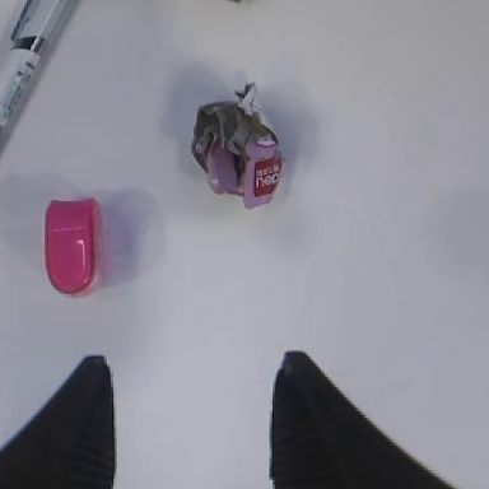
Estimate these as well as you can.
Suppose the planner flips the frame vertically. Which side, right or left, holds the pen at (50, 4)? left
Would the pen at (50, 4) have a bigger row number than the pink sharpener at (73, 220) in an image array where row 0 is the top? no
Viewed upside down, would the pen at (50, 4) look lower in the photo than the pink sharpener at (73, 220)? yes
